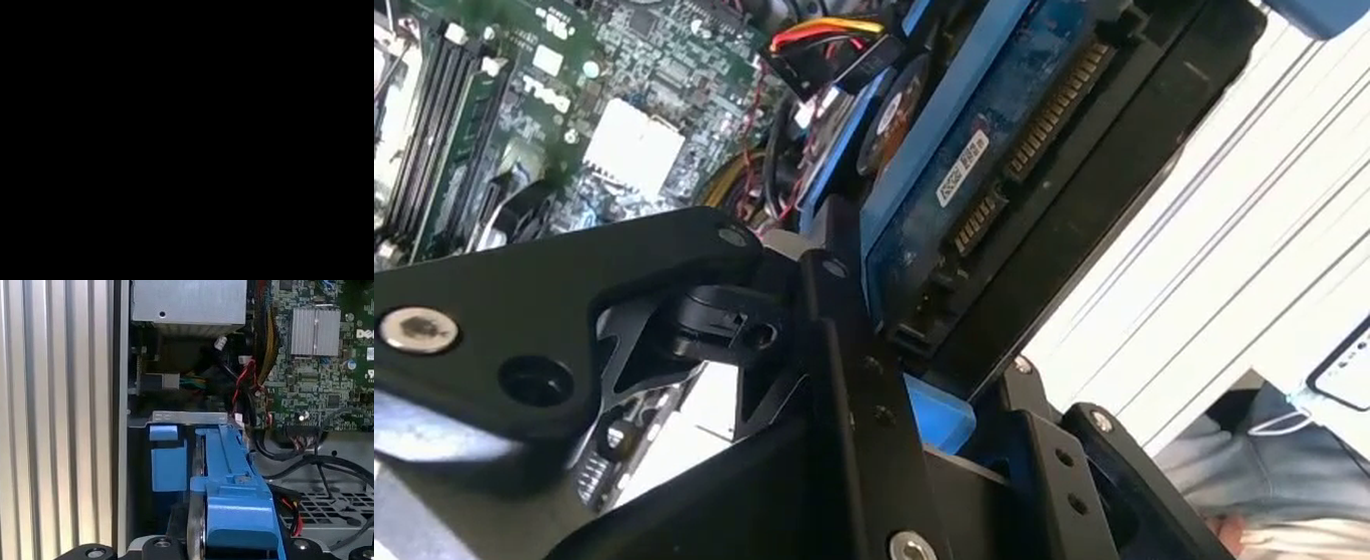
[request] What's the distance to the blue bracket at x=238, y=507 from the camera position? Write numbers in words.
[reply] eleven centimetres
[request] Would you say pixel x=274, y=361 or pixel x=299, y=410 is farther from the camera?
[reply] pixel x=299, y=410
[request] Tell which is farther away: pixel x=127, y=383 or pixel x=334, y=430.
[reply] pixel x=334, y=430
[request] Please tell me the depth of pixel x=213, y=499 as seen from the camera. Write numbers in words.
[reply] twelve centimetres
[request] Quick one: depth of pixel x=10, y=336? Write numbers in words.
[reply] thirty-eight centimetres
